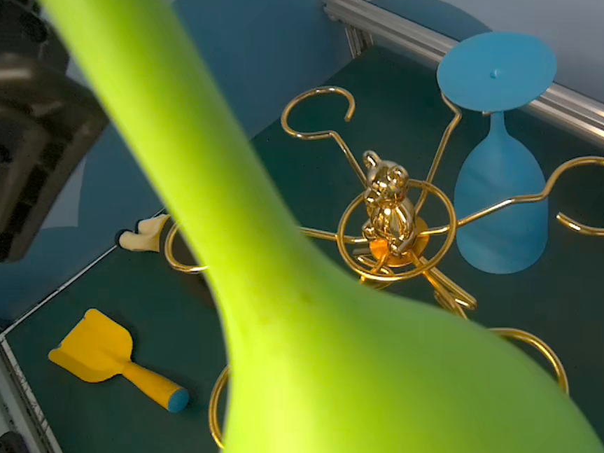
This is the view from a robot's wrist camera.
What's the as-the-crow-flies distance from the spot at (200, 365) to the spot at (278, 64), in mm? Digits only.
503
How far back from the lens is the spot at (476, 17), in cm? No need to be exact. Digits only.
67
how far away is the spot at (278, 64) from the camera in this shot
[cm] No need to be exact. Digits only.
88
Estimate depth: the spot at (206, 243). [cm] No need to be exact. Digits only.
7
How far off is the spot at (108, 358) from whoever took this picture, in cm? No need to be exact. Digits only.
66
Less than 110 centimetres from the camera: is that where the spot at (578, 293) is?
Yes
